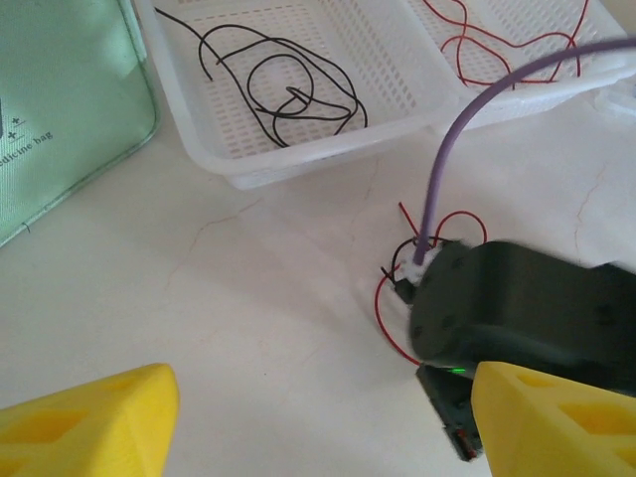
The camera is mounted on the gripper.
The remaining forward travel before the fingers are even with the white perforated basket at (409, 88) is 382 mm.
The approach depth from the fingertips to the mint-green pouch is about 265 mm.
With the gripper as reference, the mint-green pouch sits to the left.
